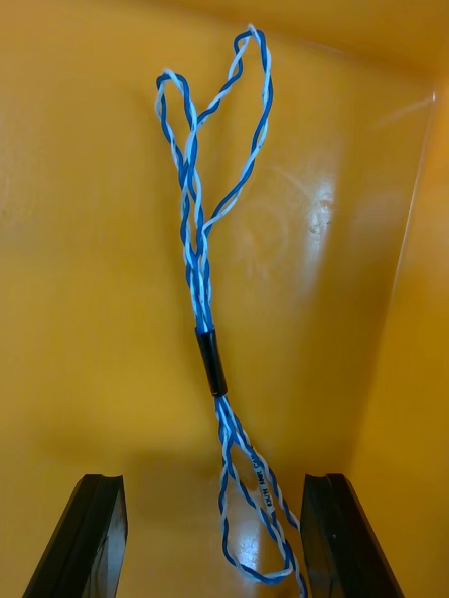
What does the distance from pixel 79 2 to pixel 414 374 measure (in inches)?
5.25

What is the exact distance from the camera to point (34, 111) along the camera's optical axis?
9.9 cm

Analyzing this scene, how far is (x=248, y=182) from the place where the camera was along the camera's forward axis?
11.1 centimetres

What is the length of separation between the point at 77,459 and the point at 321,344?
3.17 inches

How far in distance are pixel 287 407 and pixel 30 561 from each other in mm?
89

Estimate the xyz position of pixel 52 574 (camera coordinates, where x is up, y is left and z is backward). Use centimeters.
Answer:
(-5.1, 3.2, -7.3)

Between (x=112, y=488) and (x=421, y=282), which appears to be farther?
(x=421, y=282)

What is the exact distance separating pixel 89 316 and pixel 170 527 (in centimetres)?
7.2

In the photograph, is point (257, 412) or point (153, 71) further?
point (257, 412)

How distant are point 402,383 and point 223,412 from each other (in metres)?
0.054

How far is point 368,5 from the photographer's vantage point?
0.094 m

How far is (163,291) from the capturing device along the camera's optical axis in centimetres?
11.2

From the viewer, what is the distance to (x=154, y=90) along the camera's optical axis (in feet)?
0.339

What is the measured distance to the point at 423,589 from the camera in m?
0.106

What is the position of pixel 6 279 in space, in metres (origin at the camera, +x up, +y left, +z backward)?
(0.005, 0.058, -0.103)

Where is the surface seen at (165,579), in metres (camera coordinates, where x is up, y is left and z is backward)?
(-0.090, 0.019, -0.127)

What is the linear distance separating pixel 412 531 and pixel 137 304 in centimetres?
9.9

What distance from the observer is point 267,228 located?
11.5cm

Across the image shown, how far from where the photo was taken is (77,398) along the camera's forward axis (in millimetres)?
112

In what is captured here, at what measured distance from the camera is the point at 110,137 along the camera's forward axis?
103mm

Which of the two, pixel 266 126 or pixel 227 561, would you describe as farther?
pixel 227 561
